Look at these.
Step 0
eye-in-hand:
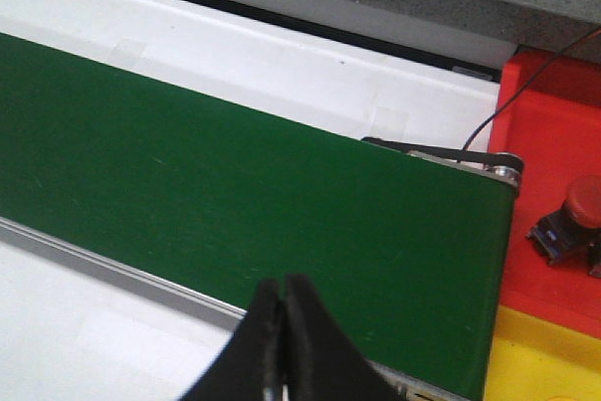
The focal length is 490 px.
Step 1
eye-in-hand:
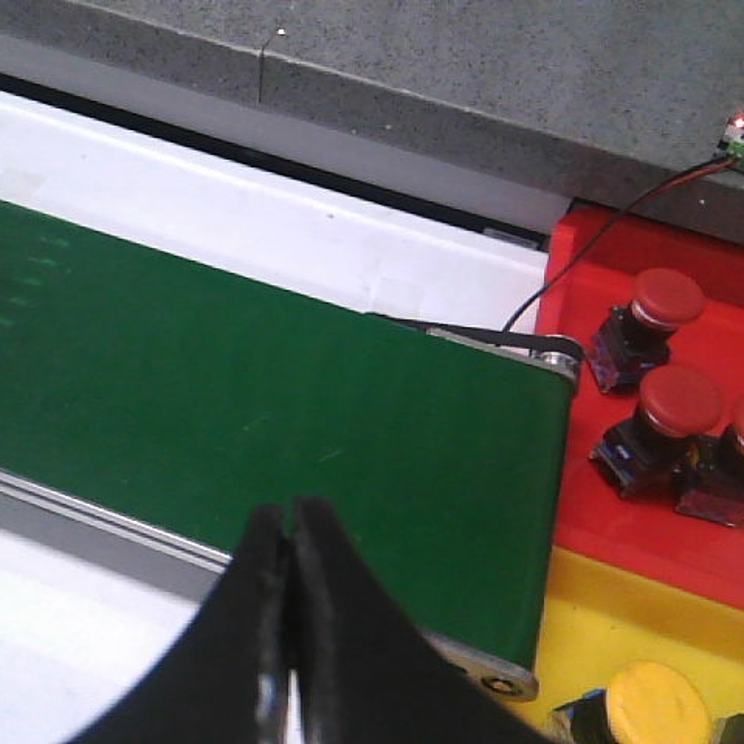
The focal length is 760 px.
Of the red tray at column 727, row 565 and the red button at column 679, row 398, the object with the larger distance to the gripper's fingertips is the red tray.
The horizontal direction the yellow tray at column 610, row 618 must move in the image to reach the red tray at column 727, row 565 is right.
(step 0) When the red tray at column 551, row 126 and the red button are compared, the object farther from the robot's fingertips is the red tray.
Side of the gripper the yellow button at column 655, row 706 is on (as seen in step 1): right
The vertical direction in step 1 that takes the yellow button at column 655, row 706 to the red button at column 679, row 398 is up.
